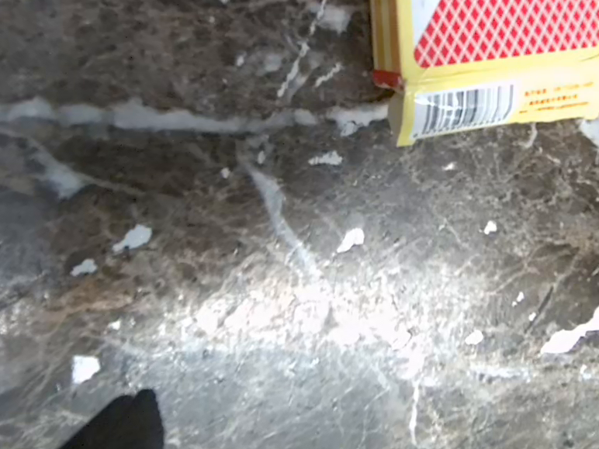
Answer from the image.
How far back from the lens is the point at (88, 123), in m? 0.125
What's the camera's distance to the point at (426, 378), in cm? 16.7
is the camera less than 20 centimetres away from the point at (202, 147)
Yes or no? yes
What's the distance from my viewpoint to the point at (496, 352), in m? 0.171
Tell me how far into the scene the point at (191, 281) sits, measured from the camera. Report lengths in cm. 14.1
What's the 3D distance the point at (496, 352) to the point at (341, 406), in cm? 5.3
